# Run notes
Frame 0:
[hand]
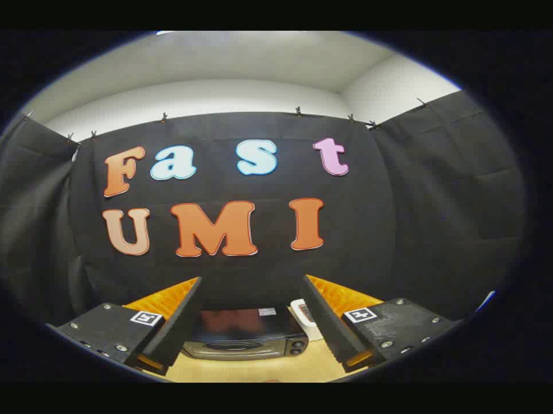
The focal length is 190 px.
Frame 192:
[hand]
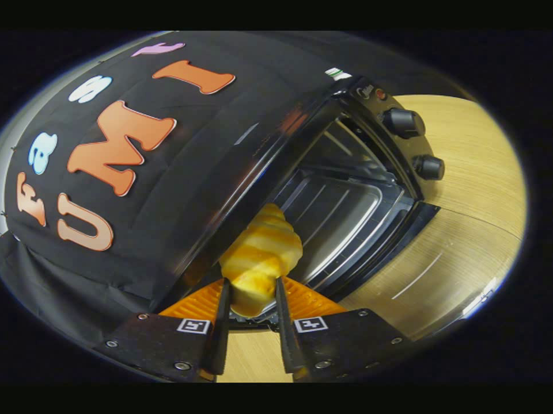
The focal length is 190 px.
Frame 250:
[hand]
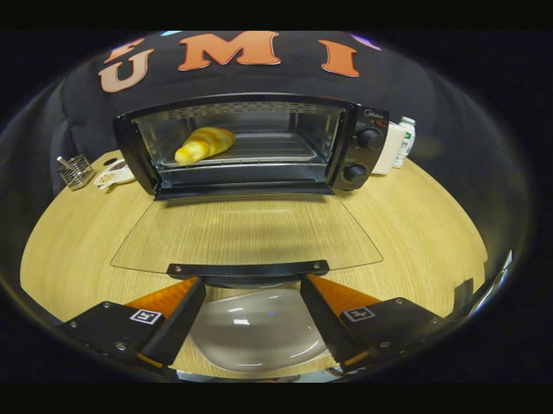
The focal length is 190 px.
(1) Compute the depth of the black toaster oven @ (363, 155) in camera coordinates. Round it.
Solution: Approx. 23 cm.
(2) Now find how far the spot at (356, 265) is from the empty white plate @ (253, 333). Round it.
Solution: Approx. 15 cm.
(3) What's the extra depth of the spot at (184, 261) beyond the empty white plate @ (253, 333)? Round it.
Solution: Approx. 6 cm.
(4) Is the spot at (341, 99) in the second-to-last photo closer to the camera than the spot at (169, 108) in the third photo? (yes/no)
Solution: Yes.
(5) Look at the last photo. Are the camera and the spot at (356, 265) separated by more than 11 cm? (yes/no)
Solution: Yes.
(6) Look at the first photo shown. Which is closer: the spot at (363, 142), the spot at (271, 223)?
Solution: The spot at (271, 223).
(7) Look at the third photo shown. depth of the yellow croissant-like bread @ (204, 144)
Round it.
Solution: Approx. 24 cm.
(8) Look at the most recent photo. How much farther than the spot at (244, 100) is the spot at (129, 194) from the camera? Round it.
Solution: Approx. 11 cm.
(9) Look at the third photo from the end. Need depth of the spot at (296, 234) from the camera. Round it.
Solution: Approx. 89 cm.
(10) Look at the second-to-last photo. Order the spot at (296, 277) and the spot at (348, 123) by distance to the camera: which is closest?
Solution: The spot at (348, 123).
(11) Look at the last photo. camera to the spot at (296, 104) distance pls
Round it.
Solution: Approx. 20 cm.
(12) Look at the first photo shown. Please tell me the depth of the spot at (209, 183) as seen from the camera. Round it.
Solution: Approx. 83 cm.
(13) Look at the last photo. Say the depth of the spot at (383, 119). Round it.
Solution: Approx. 19 cm.
